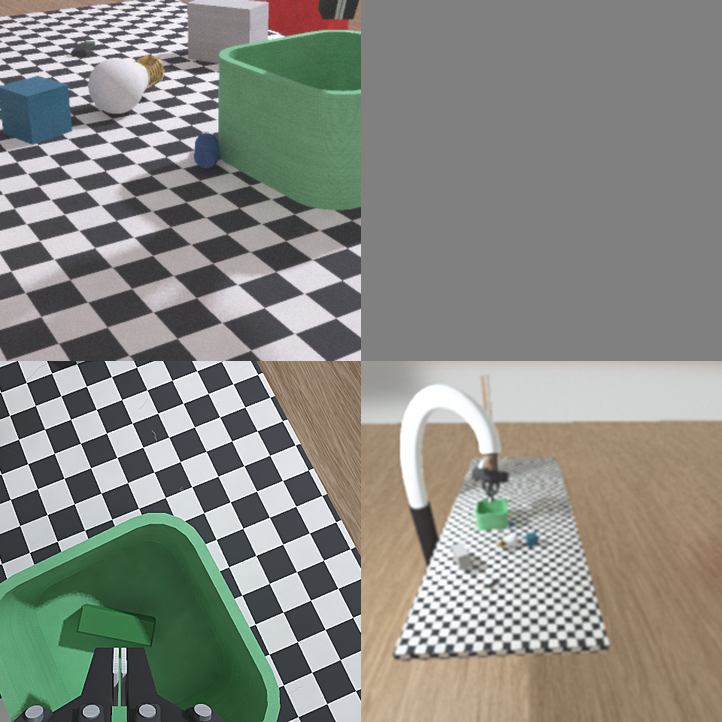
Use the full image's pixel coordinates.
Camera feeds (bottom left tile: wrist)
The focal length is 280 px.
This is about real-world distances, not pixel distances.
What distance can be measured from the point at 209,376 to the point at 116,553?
0.170m

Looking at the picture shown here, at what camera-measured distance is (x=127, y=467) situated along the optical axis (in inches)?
8.81

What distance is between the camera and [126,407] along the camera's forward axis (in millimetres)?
231

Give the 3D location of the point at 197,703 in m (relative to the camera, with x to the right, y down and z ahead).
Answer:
(0.011, 0.108, 0.192)

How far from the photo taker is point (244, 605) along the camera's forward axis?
0.224 m

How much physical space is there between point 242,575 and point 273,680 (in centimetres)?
9.0

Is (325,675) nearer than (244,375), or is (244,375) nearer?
(325,675)

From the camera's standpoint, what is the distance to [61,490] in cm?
21.2

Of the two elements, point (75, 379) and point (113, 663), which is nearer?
point (113, 663)

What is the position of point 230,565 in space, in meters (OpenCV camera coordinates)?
(0.037, 0.018, 0.227)

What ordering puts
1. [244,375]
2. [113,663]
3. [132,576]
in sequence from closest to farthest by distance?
[113,663]
[132,576]
[244,375]

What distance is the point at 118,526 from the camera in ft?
0.476

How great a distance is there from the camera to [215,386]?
0.810 ft

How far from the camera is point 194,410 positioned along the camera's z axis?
0.789 feet

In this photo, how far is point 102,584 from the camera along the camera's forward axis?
0.671ft

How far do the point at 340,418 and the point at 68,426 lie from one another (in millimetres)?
1013

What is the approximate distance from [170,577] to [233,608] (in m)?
0.074

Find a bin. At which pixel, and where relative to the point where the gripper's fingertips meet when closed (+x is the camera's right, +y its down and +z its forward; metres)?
(137,581), offset (-0.008, -0.019, 0.098)

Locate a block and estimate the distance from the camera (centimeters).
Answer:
(116, 625), 18.2 centimeters
